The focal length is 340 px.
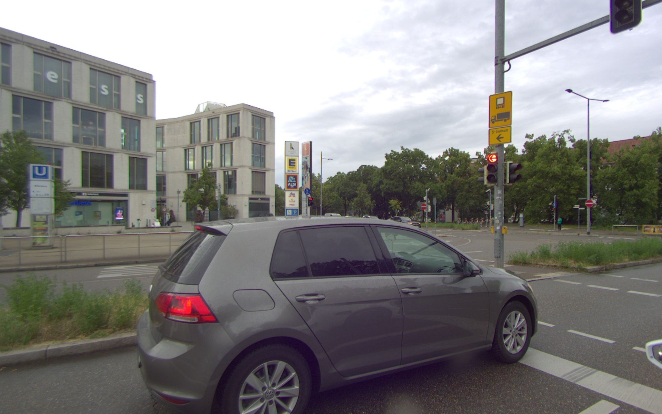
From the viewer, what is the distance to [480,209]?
224 ft

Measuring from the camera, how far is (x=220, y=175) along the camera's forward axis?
5035 centimetres

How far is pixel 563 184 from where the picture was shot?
46286 mm

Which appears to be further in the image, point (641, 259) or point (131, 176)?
point (131, 176)

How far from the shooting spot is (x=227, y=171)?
5263 cm

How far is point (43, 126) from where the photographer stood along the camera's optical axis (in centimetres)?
3062

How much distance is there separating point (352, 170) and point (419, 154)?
57.7 ft

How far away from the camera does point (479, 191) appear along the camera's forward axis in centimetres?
5701

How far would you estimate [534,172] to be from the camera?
4900 cm

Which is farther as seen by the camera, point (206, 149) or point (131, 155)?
point (206, 149)

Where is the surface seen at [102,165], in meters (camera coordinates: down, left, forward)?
(-4.33, 23.43, 34.40)

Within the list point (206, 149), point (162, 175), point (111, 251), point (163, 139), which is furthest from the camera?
point (162, 175)

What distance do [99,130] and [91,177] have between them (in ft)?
25.0

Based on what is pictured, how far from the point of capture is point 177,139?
55.3 meters

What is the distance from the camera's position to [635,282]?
7738 mm

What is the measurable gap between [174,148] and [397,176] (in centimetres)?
3795

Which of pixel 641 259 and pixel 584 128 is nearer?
pixel 641 259

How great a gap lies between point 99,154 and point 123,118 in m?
4.55

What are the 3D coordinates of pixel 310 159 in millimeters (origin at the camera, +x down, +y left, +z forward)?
(-5640, 2671, 39568)

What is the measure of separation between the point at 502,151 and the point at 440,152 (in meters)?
19.6

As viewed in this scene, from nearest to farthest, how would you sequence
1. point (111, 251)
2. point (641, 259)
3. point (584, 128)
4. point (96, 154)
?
point (641, 259), point (111, 251), point (584, 128), point (96, 154)

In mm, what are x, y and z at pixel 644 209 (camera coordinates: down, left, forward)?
(27, -38132, 41676)

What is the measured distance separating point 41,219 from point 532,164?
180 ft
